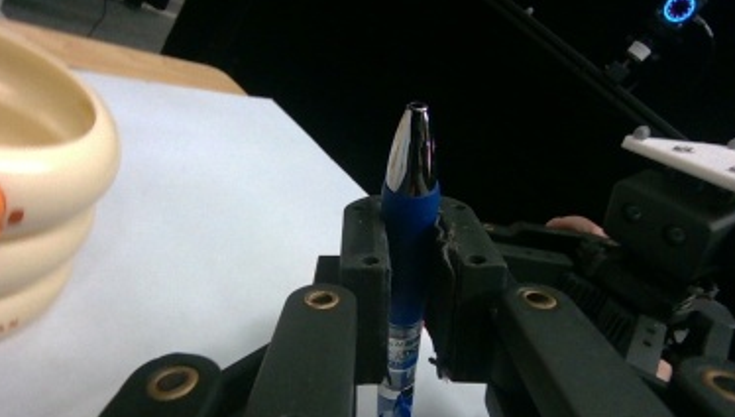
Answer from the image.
[request] depth of the pen at (409, 238)
I need it in millimeters. No need to be exact. Number only.
[reply] 92
[request] Along the viewing direction, how far away is pixel (103, 185), in millimeters? No need to be exact. Number only.
[reply] 160
[request] Order pixel (476, 292) and pixel (602, 146) by distance to the camera: which is closest?
[reply] pixel (476, 292)
[request] Work out how far pixel (142, 185) is from the camera's viewpoint. I need it in millimeters. No need to be exact. Number only.
[reply] 307
